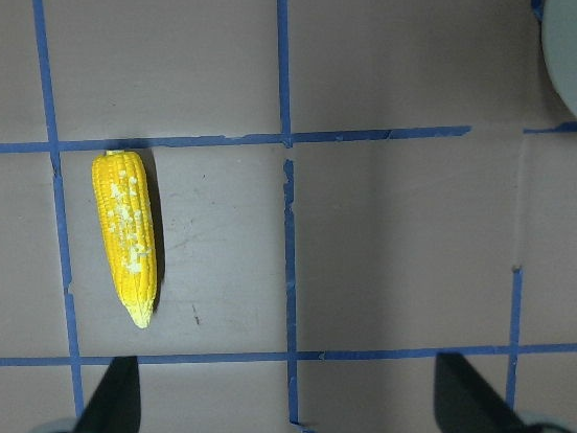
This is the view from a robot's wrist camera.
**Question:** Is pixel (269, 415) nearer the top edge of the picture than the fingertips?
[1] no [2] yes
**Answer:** [1] no

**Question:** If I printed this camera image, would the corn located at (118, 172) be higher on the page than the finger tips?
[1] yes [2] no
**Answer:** [1] yes

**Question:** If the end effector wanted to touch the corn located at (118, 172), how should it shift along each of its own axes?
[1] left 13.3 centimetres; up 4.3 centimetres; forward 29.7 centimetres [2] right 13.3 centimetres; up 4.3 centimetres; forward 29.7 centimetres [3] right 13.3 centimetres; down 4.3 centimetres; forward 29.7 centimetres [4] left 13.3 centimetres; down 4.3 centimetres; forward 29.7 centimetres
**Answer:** [1] left 13.3 centimetres; up 4.3 centimetres; forward 29.7 centimetres

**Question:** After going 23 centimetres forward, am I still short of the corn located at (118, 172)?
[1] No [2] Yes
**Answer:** [2] Yes

